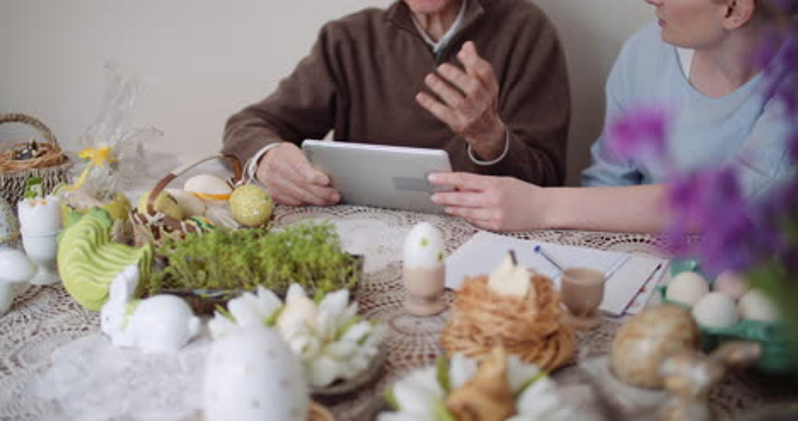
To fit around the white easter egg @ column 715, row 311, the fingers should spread 0.04 m.
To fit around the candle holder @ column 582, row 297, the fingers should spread 0.05 m.
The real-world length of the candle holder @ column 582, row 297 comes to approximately 0.07 m.
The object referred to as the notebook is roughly 0.29 m long.
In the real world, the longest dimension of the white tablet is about 0.21 m.
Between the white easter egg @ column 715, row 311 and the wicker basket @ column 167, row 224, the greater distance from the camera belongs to the wicker basket.
